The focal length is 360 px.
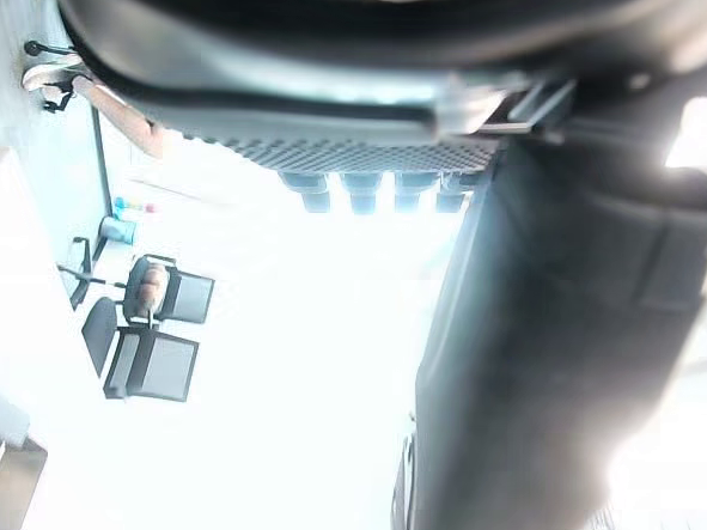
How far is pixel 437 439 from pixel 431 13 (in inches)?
2.58

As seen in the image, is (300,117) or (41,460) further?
(41,460)

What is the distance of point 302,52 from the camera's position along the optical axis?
46mm

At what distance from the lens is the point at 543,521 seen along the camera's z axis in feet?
0.197

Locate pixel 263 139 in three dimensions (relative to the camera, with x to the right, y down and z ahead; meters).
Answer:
(-0.016, -0.023, 0.068)

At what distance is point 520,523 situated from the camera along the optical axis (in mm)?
61

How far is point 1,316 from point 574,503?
0.434 m

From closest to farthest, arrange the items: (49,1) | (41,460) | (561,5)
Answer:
1. (561,5)
2. (41,460)
3. (49,1)

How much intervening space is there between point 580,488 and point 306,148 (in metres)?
0.079

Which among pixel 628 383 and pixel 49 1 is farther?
pixel 49 1

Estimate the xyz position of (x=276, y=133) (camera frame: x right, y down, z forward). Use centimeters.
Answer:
(-1.3, -2.3, 6.3)

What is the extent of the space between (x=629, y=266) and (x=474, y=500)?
4.8 centimetres

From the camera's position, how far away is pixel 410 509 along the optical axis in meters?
0.085

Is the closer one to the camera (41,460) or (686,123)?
(686,123)

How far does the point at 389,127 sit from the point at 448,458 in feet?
0.191

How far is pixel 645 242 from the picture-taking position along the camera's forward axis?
44 mm

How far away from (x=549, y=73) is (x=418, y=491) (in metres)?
0.078

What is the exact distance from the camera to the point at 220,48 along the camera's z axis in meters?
0.047

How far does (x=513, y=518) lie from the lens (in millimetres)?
61

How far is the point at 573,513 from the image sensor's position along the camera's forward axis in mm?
59

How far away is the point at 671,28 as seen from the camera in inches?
1.52

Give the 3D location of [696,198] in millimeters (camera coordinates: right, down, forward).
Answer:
(43, -8, 43)

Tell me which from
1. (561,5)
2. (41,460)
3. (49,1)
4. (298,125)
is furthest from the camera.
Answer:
(49,1)
